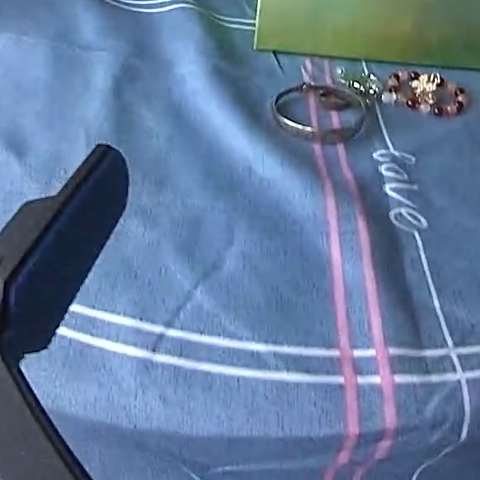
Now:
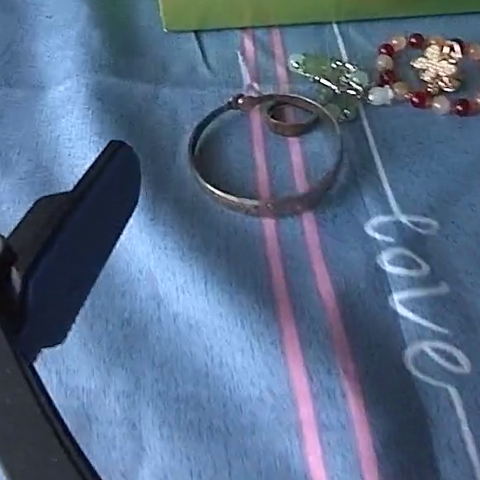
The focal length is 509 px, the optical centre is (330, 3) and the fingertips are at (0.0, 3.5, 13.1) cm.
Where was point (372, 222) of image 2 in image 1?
[377, 152]
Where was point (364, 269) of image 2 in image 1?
[371, 171]
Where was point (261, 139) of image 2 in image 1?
[314, 108]
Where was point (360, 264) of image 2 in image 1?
[369, 169]
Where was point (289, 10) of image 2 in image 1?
[336, 48]
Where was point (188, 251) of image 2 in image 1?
[271, 149]
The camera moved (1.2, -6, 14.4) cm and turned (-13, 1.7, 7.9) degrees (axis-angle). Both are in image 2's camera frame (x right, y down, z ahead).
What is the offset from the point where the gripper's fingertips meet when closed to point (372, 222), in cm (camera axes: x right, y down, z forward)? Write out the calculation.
Same point in image 1: (377, 152)
Lens distortion: large, but it has little effect on this depth
Without the rotation = (377, 152) rotated by (13, -1.7, -7.9) degrees = (372, 26)
Disparity in y = 26 - 222 = -196 px
Pixels from centre = 26 - 3 = 23 px
Depth = (focal length · move down - pixels from centre · move ahead) / disparity = (509 · (-6) - 23 · 14.4) / (-196) = (-3054 - 331.2) / (-196) = -3385.2 / (-196) = 17.3 cm
Right of the camera ≈ 1.5 cm
Down from the camera ≈ 8.0 cm
Offset = (right, down, depth) - fingertips = (1.5, 8.0, 17.3) - (0.0, 3.5, 13.1) = (1.5, 4.5, 4.2) cm
Would the fingertips close on that exact spot? no
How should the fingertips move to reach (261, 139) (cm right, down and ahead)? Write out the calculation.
Same point in image 1: (314, 108)
Lens distortion: small
Without the rotation = (314, 108) rotated by (13, -1.7, -7.9) degrees = (306, -6)
Disparity in y = -6 - 139 = -145 px
Pixels from centre = -6 - 3 = -9 px
Depth = (focal length · move down - pixels from centre · move ahead) / disparity = (509 · (-6) - (-9) · 14.4) / (-145) = (-3054 - (-129.6)) / (-145) = -2924.4 / (-145) = 20.2 cm
Right of the camera ≈ -2.8 cm
Down from the camera ≈ 5.5 cm
Offset = (right, down, depth) - fingertips = (-2.8, 5.5, 20.2) - (0.0, 3.5, 13.1) = (-2.8, 2.0, 7.1) cm
Would the fingertips close on that exact spot? no
